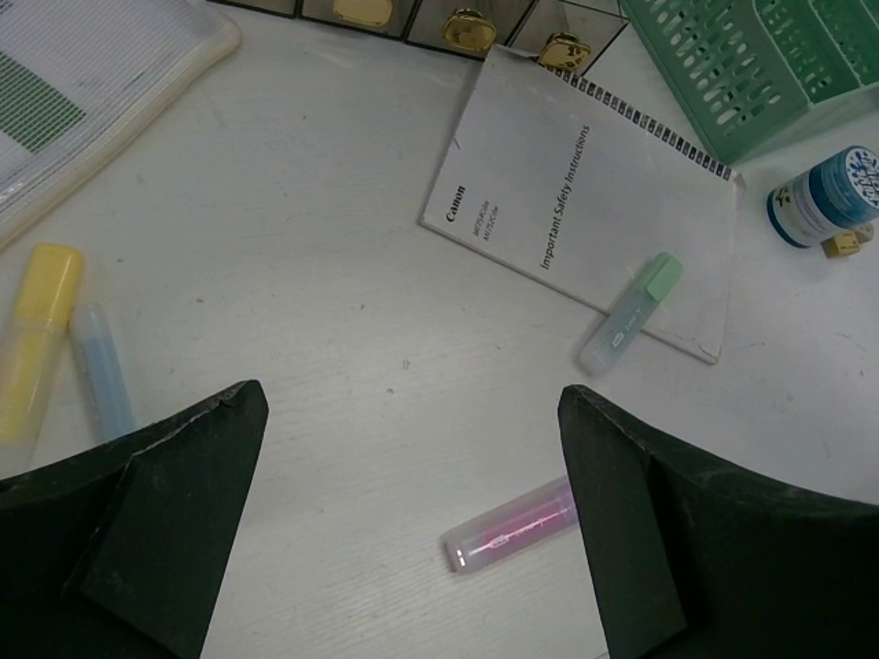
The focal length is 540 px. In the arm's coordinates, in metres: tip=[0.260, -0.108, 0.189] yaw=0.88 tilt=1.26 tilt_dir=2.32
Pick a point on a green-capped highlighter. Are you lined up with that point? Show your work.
Green-capped highlighter: at (664, 271)
Spot straight below the gripper: (313, 464)
Error right in the picture ≈ 0.243 m
Error up in the picture ≈ 0.146 m
Picture right, in the arm's axes = (cos(yaw), sin(yaw)) = (cos(0.88), sin(0.88)) = (0.637, 0.771)
Picture up, in the arm's axes = (-sin(yaw), cos(yaw)) = (-0.771, 0.637)
Move = error right * picture right + error up * picture up = 0.243 * (0.637, 0.771) + 0.146 * (-0.771, 0.637) = (0.042, 0.280) m
Goal = tip + move = (0.260, -0.108) + (0.042, 0.280) = (0.302, 0.172) m
Distance to move = sqrt(0.042^2 + 0.280^2) = 0.283 m
Lined up (within 0.02 m)? 0.283 >= 0.02, so no
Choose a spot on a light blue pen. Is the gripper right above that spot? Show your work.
Light blue pen: at (89, 328)
Spot straight below the gripper: (313, 464)
Error right in the picture ≈ -0.122 m
Error up in the picture ≈ 0.063 m
Picture right, in the arm's axes = (cos(yaw), sin(yaw)) = (cos(0.88), sin(0.88)) = (0.637, 0.771)
Picture up, in the arm's axes = (-sin(yaw), cos(yaw)) = (-0.771, 0.637)
Move = error right * picture right + error up * picture up = -0.122 * (0.637, 0.771) + 0.063 * (-0.771, 0.637) = (-0.126, -0.054) m
Goal = tip + move = (0.260, -0.108) + (-0.126, -0.054) = (0.134, -0.162) m
Distance to move = sqrt((-0.126)^2 + (-0.054)^2) = 0.137 m
Lined up (within 0.02 m)? 0.137 >= 0.02, so no
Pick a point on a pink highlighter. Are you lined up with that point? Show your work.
Pink highlighter: at (544, 511)
Spot straight below the gripper: (313, 464)
Error right in the picture ≈ 0.137 m
Error up in the picture ≈ -0.024 m
Picture right, in the arm's axes = (cos(yaw), sin(yaw)) = (cos(0.88), sin(0.88)) = (0.637, 0.771)
Picture up, in the arm's axes = (-sin(yaw), cos(yaw)) = (-0.771, 0.637)
Move = error right * picture right + error up * picture up = 0.137 * (0.637, 0.771) + (-0.024) * (-0.771, 0.637) = (0.106, 0.090) m
Goal = tip + move = (0.260, -0.108) + (0.106, 0.090) = (0.366, -0.018) m
Distance to move = sqrt(0.106^2 + 0.090^2) = 0.139 m
Lined up (within 0.02 m)? 0.139 >= 0.02, so no
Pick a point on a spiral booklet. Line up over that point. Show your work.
Spiral booklet: at (563, 184)
Spot straight below the gripper: (313, 464)
Error right in the picture ≈ 0.171 m
Error up in the picture ≈ 0.214 m
Picture right, in the arm's axes = (cos(yaw), sin(yaw)) = (cos(0.88), sin(0.88)) = (0.637, 0.771)
Picture up, in the arm's axes = (-sin(yaw), cos(yaw)) = (-0.771, 0.637)
Move = error right * picture right + error up * picture up = 0.171 * (0.637, 0.771) + 0.214 * (-0.771, 0.637) = (-0.056, 0.268) m
Goal = tip + move = (0.260, -0.108) + (-0.056, 0.268) = (0.204, 0.160) m
Distance to move = sqrt((-0.056)^2 + 0.268^2) = 0.274 m
Lined up before the move (within 0.02 m)? 0.274 >= 0.02, so no
